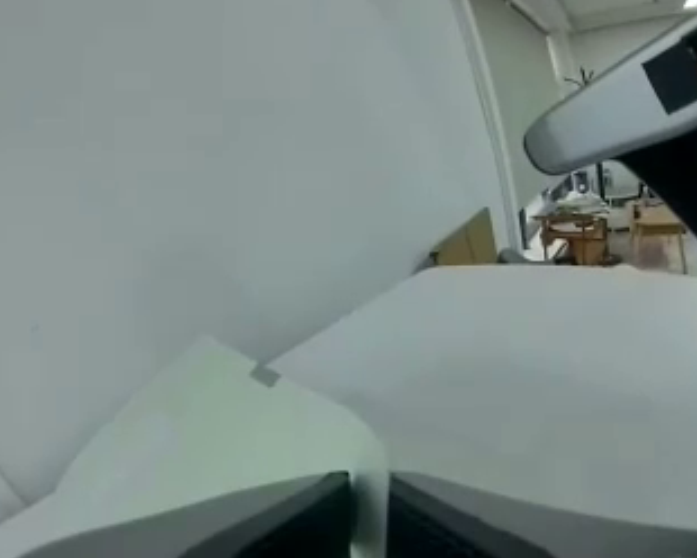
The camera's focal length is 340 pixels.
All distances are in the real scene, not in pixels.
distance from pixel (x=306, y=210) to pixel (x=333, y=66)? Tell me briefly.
The Euclidean distance from pixel (x=306, y=210) to pixel (x=333, y=66) measures 0.398 m.
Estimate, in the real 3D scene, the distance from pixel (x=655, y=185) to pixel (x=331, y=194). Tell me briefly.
The Euclidean distance from pixel (x=655, y=185) to pixel (x=331, y=194) measures 0.706 m.
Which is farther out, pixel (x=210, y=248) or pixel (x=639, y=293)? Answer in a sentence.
Between pixel (x=210, y=248) and pixel (x=639, y=293), the greater distance from the camera belongs to pixel (x=210, y=248).
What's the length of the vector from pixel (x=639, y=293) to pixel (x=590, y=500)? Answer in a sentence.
The vector from pixel (x=639, y=293) to pixel (x=590, y=500) has a length of 0.350 m.
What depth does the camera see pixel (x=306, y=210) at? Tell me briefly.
The camera sees pixel (x=306, y=210) at a depth of 0.727 m.
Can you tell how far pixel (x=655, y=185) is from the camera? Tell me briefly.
The distance between the lens and pixel (x=655, y=185) is 0.106 m.
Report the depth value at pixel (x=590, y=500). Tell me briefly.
The picture puts pixel (x=590, y=500) at a depth of 0.177 m.
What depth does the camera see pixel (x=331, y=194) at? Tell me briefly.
The distance from the camera to pixel (x=331, y=194) is 0.776 m.
